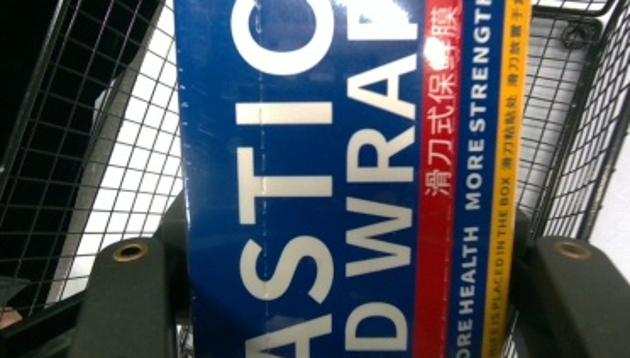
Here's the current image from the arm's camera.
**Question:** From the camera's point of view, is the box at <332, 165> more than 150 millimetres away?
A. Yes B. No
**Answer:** B

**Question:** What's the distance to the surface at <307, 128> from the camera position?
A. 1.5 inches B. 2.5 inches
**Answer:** B

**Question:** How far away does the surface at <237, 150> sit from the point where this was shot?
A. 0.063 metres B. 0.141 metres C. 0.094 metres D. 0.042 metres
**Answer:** A

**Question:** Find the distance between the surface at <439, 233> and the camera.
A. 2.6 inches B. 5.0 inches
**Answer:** A

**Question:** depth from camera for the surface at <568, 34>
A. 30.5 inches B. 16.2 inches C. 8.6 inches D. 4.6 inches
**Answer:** C

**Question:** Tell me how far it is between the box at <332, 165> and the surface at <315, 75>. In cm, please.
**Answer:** 1.5 centimetres

